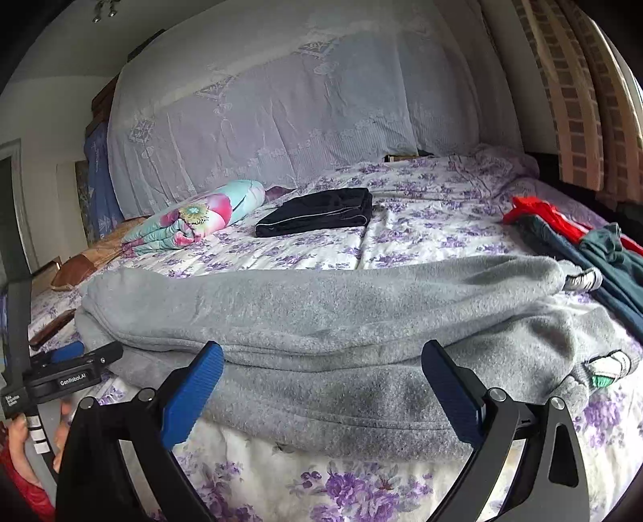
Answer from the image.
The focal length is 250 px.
pixel (196, 203) camera distance (millimeters) ... 633
pixel (506, 306) camera distance (millimeters) ... 121
pixel (115, 310) camera distance (millimeters) ... 262
pixel (412, 463) camera distance (millimeters) ... 97
pixel (207, 356) camera distance (millimeters) ... 92
pixel (315, 265) camera distance (millimeters) ... 350
pixel (231, 360) depth value (millimeters) ... 166
